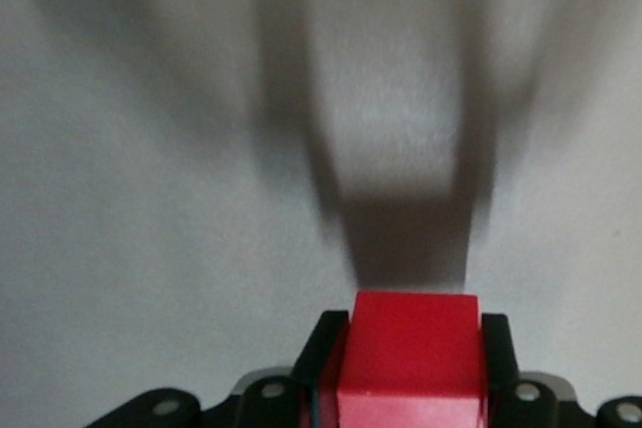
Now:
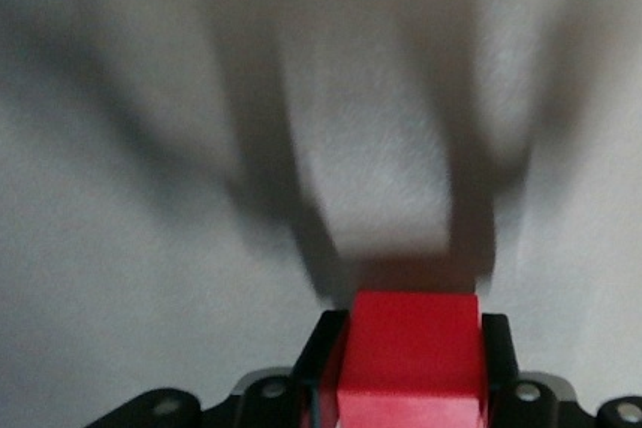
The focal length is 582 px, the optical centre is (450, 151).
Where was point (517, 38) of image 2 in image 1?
[403, 168]
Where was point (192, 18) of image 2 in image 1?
[154, 141]
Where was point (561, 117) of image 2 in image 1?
[441, 223]
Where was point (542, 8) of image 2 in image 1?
[422, 149]
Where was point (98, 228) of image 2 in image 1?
[71, 281]
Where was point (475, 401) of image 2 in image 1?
moved
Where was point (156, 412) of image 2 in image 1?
on the gripper
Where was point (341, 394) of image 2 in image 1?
on the gripper
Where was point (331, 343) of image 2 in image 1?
on the gripper
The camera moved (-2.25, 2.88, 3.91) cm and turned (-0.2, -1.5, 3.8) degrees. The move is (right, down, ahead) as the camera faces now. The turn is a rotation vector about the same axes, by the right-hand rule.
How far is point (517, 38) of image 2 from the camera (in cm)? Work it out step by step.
In image 1: (403, 168)
Lens distortion: small
Without the rotation = (403, 168) rotated by (0.2, 1.5, -3.8) degrees = (419, 169)
Shift in y = 169 - 38 = 131 px
Pixels from centre = 169 - 151 = 18 px
Depth = (focal length * move down - pixels from centre * move ahead) / shift = (582 * 2.88 - 18 * 3.91) / 131 = (1676.16 - 70.38) / 131 = 1605.78 / 131 = 12.3 cm
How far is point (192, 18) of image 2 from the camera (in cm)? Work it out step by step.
In image 1: (154, 141)
Lens distortion: small
Without the rotation = (154, 141) rotated by (0.2, 1.5, -3.8) degrees = (173, 158)
Shift in y = 158 - 18 = 140 px
Pixels from centre = 158 - 151 = 7 px
Depth = (focal length * move down - pixels from centre * move ahead) / shift = (582 * 2.88 - 7 * 3.91) / 140 = (1676.16 - 27.37) / 140 = 1648.79 / 140 = 11.8 cm
